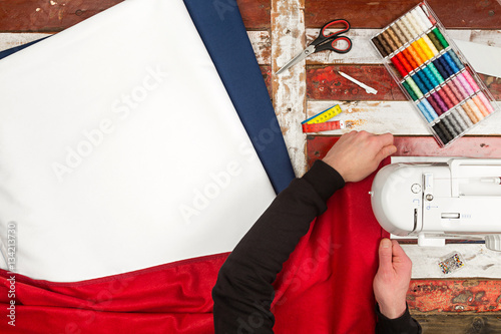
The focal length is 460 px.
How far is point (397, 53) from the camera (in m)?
1.12
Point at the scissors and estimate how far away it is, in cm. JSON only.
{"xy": [323, 43], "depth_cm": 113.6}
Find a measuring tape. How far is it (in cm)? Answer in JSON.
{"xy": [322, 122], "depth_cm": 114.3}
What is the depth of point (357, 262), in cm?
101.8
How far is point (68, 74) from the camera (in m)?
1.10
